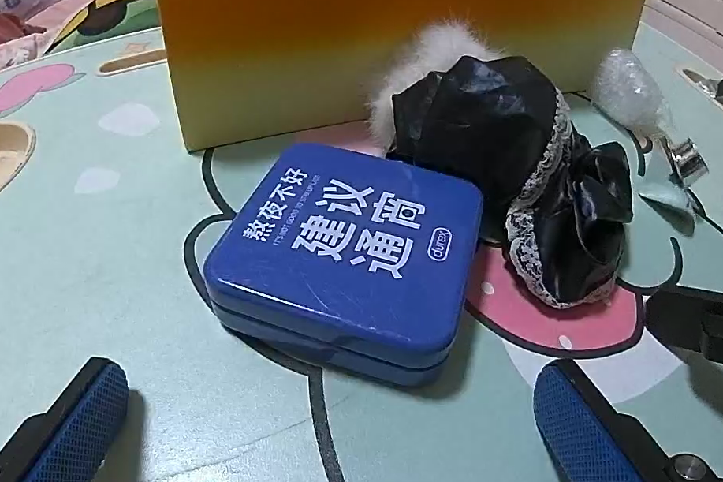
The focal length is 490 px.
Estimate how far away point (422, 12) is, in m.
0.166
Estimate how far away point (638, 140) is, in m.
0.202
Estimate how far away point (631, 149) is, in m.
0.197
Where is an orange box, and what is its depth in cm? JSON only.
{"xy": [285, 18], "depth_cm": 15.9}
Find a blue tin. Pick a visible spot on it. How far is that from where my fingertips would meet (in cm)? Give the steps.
Where the fingertips would meet: at (324, 353), depth ~ 13.1 cm
Blue tin: at (341, 263), depth ~ 12.0 cm
Ahead = object depth - fingertip depth = 12.0 - 13.1 = -1.1 cm
Right of the fingertips ~ 0.4 cm
Down from the fingertips ~ -2.6 cm
Total distance = sqrt(ahead**2 + right**2 + down**2) = sqrt((-1.1)**2 + 0.4**2 + (-2.6)**2) = 2.9 cm
